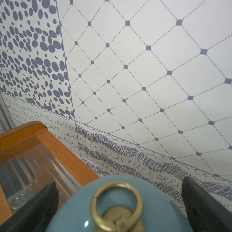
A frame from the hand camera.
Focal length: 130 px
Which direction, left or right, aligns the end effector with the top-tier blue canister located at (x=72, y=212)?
Left, no doubt.
